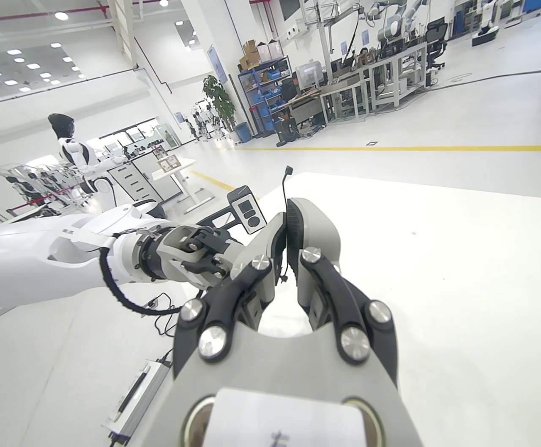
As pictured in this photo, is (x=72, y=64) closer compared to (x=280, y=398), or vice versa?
(x=280, y=398)

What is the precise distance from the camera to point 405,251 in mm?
352

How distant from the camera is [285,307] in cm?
34.3

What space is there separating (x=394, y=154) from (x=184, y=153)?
540.2 cm

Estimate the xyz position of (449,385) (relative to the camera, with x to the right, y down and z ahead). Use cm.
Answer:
(17.8, 19.3, 20.5)

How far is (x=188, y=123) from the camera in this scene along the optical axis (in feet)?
18.848

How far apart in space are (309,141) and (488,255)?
11.627 feet

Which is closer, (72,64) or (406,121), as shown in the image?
(406,121)

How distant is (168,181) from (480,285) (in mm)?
3860

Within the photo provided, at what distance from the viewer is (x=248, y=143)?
490.2 centimetres

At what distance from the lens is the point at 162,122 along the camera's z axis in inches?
221.20

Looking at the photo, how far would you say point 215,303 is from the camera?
0.069m

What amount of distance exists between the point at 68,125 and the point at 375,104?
4341mm

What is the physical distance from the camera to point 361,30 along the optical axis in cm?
368.9

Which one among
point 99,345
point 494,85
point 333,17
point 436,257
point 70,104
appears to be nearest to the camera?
point 436,257

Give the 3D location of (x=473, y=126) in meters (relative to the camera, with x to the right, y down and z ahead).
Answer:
(2.007, -0.886, 2.026)

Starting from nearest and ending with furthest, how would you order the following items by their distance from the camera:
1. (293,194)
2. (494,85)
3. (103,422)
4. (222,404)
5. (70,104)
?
(222,404) → (293,194) → (103,422) → (494,85) → (70,104)

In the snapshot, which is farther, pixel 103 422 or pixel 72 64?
pixel 72 64

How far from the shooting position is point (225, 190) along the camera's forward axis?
2890 millimetres

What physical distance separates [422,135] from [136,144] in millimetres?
6784

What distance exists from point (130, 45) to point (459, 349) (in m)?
7.555

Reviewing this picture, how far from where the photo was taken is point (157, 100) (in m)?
5.448

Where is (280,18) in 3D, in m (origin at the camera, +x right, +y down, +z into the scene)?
(-0.190, -5.410, 5.363)
